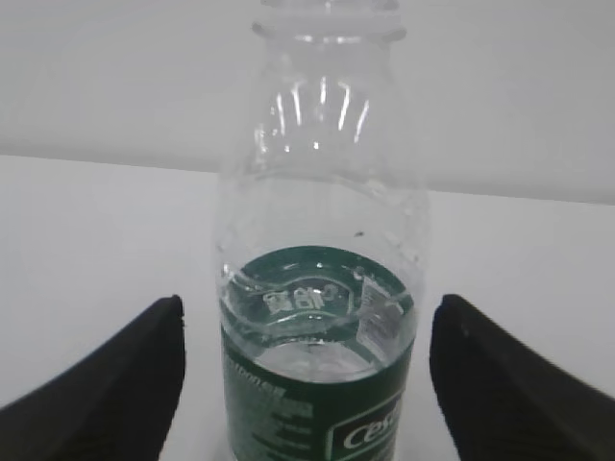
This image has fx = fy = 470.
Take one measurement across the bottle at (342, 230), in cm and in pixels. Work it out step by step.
Real size ~ 14.4 cm
Endpoints: (216, 230), (427, 230)
Size in pixels = 427 - 216 = 211 px
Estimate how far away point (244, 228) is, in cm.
32.7
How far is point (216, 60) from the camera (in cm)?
35.7
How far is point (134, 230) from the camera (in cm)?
31.5
